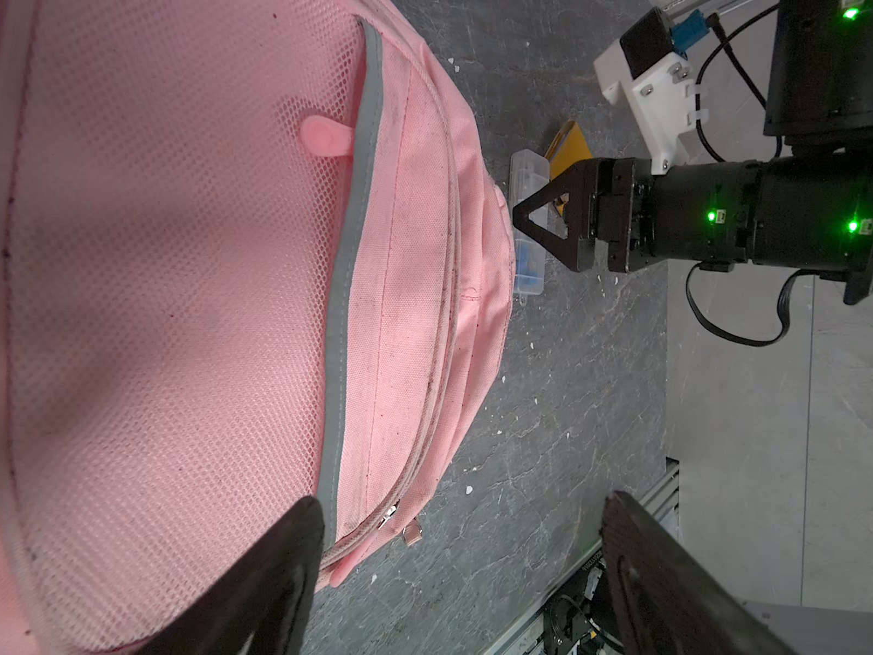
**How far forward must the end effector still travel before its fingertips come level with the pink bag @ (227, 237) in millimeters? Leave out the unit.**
62

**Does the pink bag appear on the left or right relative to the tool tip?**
left

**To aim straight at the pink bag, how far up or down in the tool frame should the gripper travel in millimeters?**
53 up

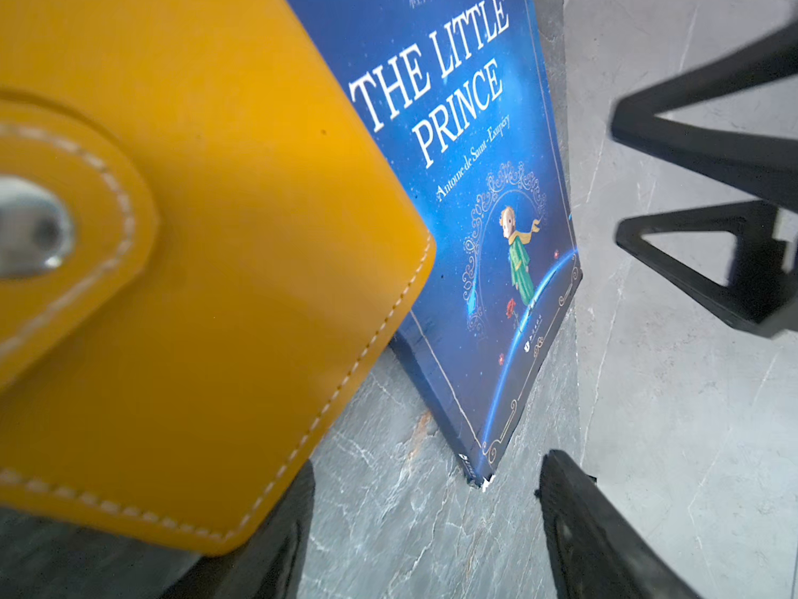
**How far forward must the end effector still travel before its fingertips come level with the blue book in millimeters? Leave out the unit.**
79

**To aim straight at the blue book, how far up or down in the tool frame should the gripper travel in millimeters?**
99 up

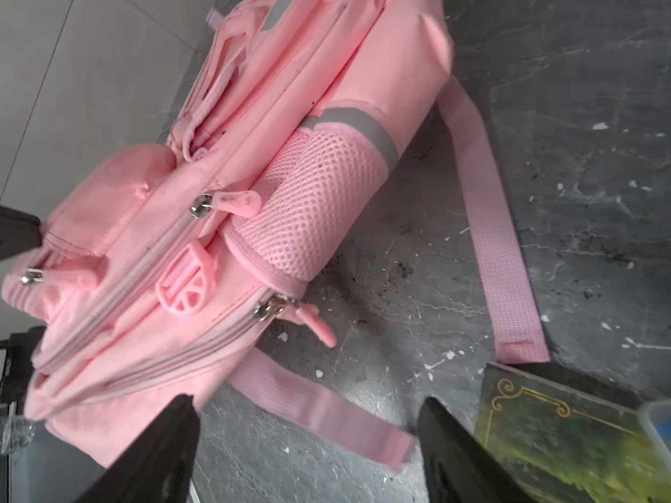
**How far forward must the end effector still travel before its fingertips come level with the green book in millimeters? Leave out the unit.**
35

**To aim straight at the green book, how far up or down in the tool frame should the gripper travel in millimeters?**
76 down

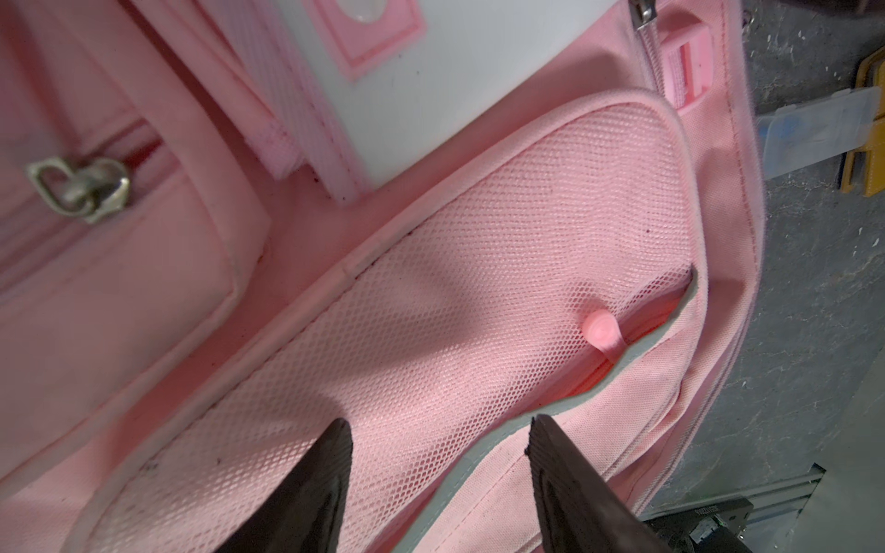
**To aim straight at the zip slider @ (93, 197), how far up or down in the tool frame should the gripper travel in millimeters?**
71 up

